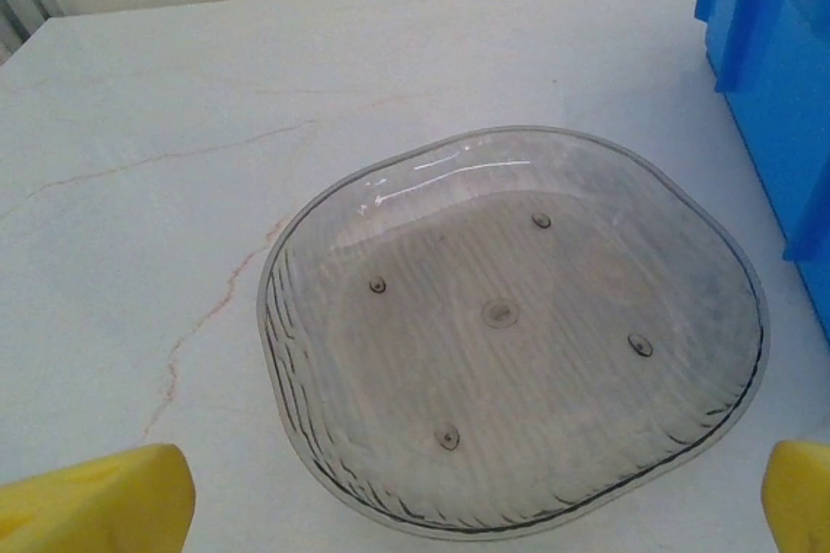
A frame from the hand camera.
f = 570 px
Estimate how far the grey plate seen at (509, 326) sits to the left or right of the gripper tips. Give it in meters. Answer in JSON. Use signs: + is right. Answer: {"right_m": 0.012}
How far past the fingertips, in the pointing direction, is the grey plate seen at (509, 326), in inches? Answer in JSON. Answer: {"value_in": 3.6}
